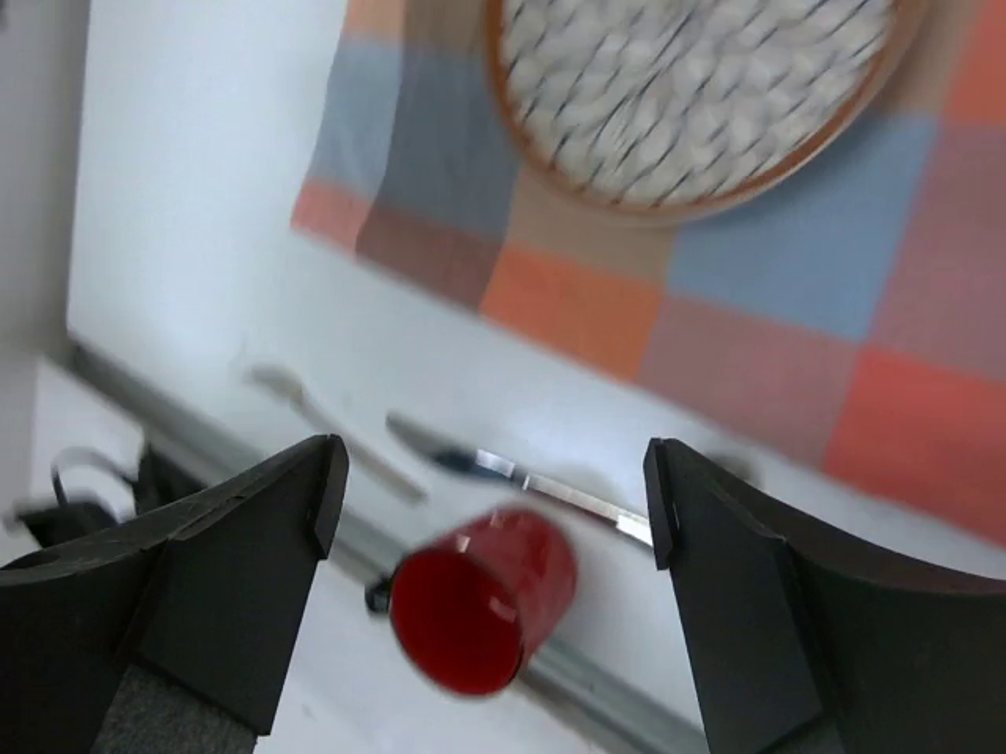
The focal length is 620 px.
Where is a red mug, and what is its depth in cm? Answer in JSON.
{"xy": [480, 596], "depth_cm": 39.6}
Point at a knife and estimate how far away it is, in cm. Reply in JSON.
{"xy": [459, 459], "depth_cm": 41.9}
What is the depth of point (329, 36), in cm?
42.9
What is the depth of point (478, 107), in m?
0.374
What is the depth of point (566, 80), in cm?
34.0
